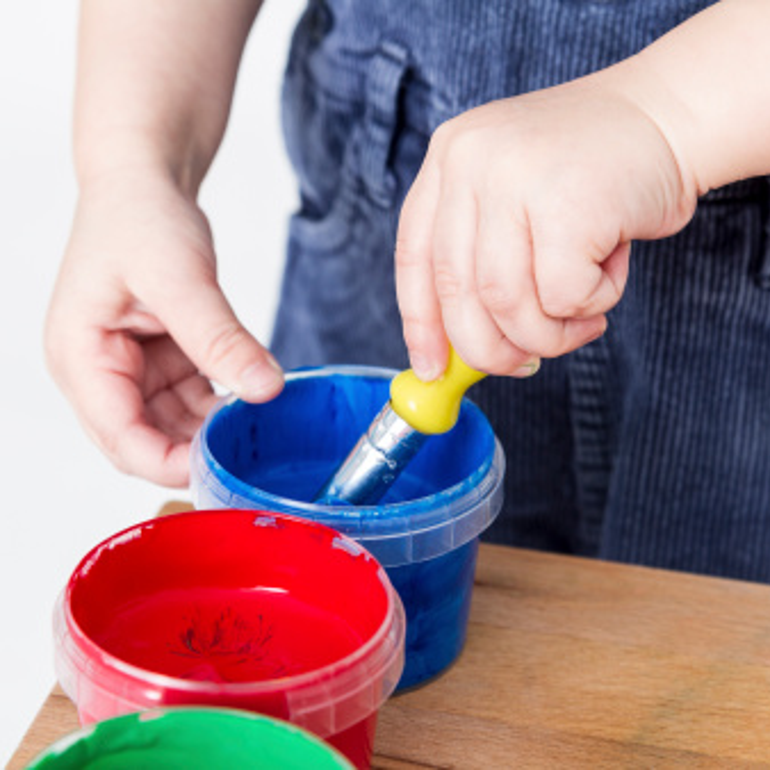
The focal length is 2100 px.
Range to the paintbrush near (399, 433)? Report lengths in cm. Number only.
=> 50.3
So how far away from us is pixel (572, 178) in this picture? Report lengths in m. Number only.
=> 0.482
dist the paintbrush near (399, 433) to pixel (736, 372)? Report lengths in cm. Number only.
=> 15.1
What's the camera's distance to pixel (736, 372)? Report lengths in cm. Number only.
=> 61.6
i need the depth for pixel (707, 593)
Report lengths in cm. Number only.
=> 53.1
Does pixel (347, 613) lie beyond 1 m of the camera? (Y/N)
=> N
